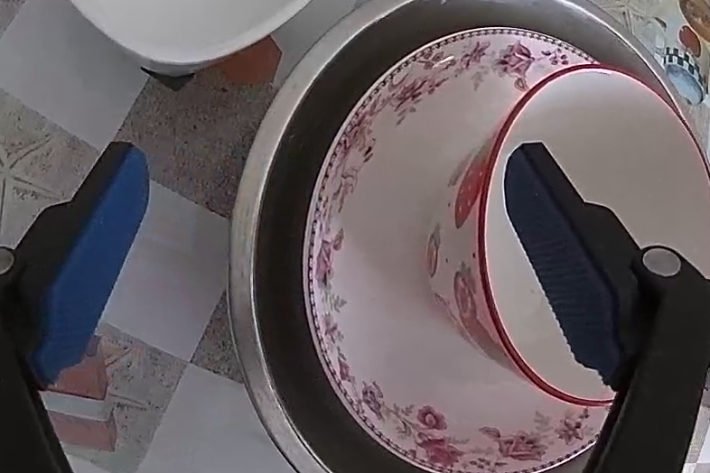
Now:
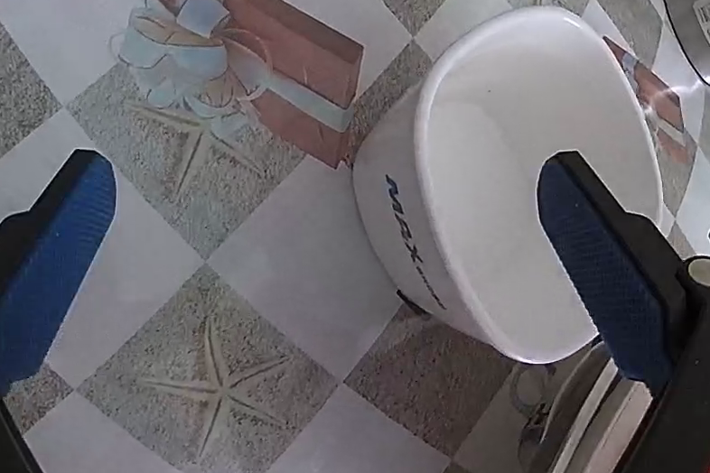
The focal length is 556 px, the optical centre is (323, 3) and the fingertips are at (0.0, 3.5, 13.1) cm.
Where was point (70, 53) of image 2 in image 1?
out of view
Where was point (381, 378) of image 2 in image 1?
[144, 146]
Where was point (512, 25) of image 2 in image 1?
out of view
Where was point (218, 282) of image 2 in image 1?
out of view
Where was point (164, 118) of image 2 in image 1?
out of view
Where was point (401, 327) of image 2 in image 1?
[151, 98]
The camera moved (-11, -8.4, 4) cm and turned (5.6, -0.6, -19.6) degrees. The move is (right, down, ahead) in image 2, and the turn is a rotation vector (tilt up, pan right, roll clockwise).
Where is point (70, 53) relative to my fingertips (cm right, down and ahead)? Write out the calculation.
Same point in image 1: out of view, so can't triangulate
Depth ≈ 16.6 cm
Right of the camera ≈ -8.2 cm
Down from the camera ≈ 1.6 cm
Offset = (right, down, depth) − fingertips = (-8.2, 1.6, 16.6) − (0.0, 3.5, 13.1) = (-8.2, -1.9, 3.5) cm
Is that point where the fingertips would close? no
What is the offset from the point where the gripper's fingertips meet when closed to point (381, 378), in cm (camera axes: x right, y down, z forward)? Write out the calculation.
Same point in image 1: (144, 146)
Lens distortion: too large to triangulate
Depth ≈ 16.5 cm
Right of the camera ≈ 2.1 cm
Down from the camera ≈ 13.4 cm
Offset = (right, down, depth) − fingertips = (2.1, 13.4, 16.5) − (0.0, 3.5, 13.1) = (2.1, 9.9, 3.4) cm
Is that point where the fingertips would close? no
